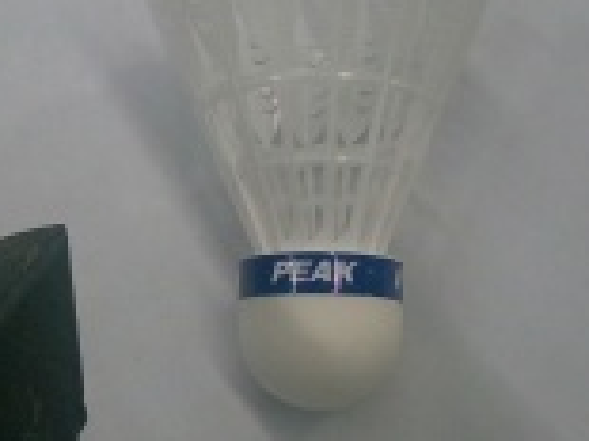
[request] The spot at pixel <454, 195> and the white shuttlecock at <324, 127>: distance (centimetres)?
[reply] about 5.7 cm
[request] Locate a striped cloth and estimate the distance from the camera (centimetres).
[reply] striped cloth not visible
